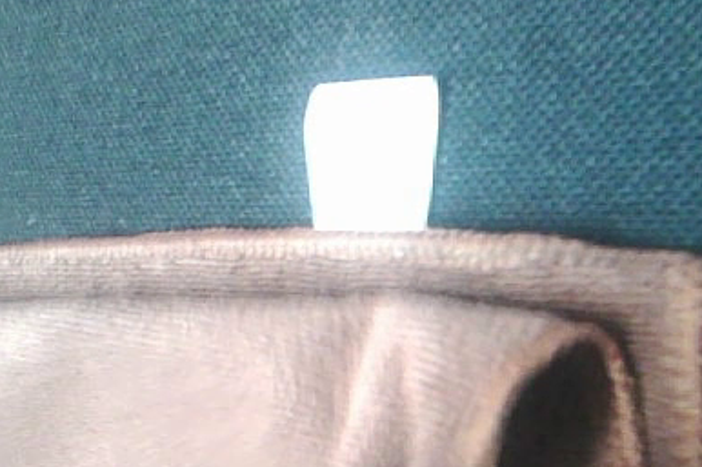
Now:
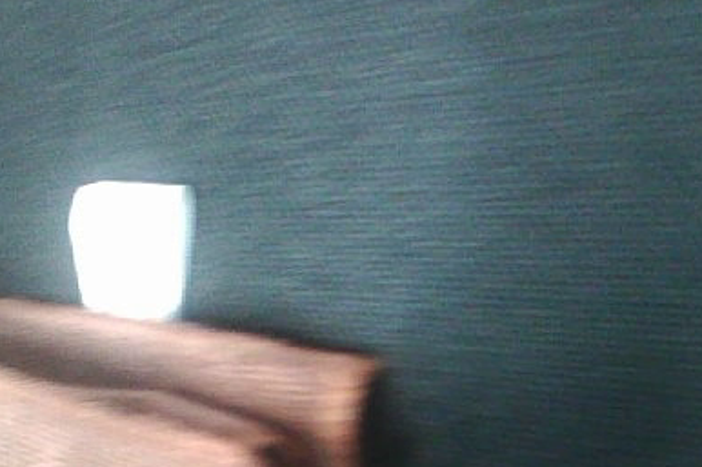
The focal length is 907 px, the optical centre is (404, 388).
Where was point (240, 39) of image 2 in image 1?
out of view
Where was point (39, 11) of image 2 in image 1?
out of view
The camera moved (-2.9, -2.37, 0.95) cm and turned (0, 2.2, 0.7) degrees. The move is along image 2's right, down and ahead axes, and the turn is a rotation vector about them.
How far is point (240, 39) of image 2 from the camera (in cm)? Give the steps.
In image 1: out of view, so can't triangulate
Depth by eye ~ 17.4 cm
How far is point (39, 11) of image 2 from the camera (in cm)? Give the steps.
In image 1: out of view, so can't triangulate
Depth by eye ~ 20.4 cm
